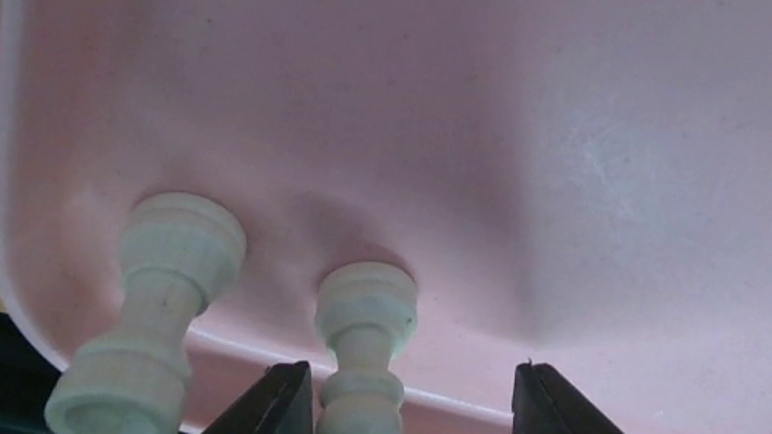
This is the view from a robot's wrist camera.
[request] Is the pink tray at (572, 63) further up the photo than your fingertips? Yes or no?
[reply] Yes.
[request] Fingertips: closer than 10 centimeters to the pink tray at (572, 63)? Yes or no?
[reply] Yes.
